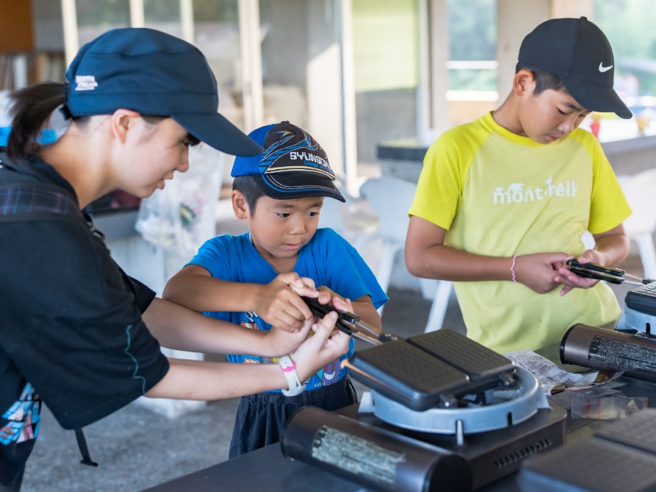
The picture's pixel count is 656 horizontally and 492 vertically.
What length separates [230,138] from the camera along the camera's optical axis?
1.10m

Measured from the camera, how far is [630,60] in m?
12.1

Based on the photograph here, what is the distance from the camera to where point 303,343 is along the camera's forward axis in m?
1.21

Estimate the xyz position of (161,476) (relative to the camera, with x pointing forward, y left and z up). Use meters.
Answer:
(2.74, 0.55, -0.77)

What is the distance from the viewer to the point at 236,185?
1533 millimetres

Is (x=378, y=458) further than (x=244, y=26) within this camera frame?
No

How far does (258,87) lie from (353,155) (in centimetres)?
110

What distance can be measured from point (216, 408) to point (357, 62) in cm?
472

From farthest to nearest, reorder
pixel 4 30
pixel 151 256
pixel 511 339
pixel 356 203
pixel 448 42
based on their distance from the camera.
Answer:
pixel 448 42 > pixel 4 30 > pixel 356 203 > pixel 151 256 > pixel 511 339

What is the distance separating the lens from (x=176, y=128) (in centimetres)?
106

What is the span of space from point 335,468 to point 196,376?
0.25 metres

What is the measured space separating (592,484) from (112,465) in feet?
7.62

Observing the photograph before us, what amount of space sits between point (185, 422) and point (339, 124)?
462 cm

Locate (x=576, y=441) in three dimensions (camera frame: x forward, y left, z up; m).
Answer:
(0.93, -0.28, -0.22)

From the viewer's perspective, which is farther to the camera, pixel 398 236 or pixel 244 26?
pixel 244 26

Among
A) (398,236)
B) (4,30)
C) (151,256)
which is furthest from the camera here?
(4,30)

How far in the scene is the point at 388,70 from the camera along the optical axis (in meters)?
7.57

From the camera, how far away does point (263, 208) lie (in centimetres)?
146

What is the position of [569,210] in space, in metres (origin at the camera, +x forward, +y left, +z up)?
(1.81, -0.53, 0.08)

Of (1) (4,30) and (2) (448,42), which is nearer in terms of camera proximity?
(1) (4,30)

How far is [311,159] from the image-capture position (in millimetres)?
1456

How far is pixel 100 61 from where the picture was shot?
1046 millimetres

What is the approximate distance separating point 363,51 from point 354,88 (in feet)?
1.14
